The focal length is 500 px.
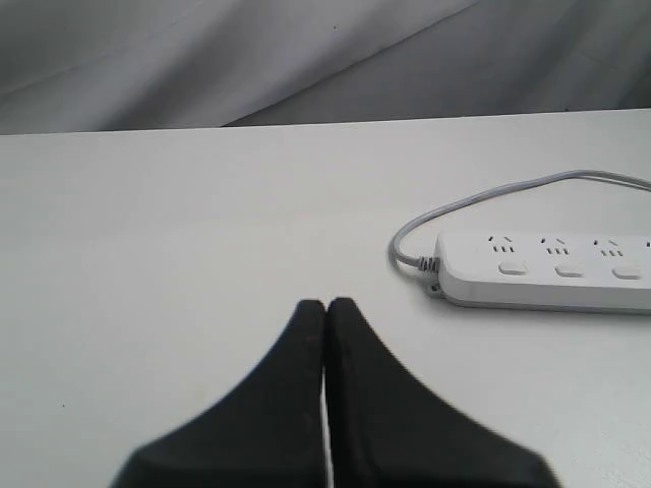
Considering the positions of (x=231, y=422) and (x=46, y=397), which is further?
(x=46, y=397)

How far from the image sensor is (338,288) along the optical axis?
16.69 inches

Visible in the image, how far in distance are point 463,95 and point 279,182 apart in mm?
614

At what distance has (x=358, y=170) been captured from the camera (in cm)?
59.8

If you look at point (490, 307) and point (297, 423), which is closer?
point (297, 423)

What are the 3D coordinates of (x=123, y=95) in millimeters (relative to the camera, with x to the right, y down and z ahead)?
(-353, -223, 889)

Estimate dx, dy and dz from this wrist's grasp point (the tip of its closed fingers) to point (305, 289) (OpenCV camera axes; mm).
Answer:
(-17, 25, 303)

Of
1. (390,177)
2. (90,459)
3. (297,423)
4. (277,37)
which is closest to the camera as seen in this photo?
(297,423)

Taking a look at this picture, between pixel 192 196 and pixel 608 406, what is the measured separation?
42.2 centimetres

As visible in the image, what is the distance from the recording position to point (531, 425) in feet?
1.036

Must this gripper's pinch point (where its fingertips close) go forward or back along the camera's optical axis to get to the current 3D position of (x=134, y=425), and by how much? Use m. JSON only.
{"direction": "forward", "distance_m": 0.198}

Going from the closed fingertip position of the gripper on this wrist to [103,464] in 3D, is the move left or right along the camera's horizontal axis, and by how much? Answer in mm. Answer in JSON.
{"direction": "left", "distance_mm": 131}

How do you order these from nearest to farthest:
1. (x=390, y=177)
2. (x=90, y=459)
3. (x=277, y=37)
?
1. (x=90, y=459)
2. (x=390, y=177)
3. (x=277, y=37)

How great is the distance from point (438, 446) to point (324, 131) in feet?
2.130

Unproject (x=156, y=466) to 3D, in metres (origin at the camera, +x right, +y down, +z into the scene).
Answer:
(-0.018, 0.026, 0.053)

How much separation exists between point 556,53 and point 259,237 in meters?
0.828

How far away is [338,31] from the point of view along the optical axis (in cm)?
90.3

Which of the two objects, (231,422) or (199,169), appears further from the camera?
(199,169)

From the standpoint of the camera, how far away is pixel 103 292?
0.421 m

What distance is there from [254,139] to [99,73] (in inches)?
14.65

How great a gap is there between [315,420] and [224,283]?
373 mm

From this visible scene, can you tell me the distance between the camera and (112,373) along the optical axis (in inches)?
13.83

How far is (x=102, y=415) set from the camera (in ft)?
1.062

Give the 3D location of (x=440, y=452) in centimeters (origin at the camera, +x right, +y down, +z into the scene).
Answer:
(1.3, 2.6, 5.7)

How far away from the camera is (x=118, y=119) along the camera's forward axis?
0.914 m

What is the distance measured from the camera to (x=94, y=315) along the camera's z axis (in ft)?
1.308

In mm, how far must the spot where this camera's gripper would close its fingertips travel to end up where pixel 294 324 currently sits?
25
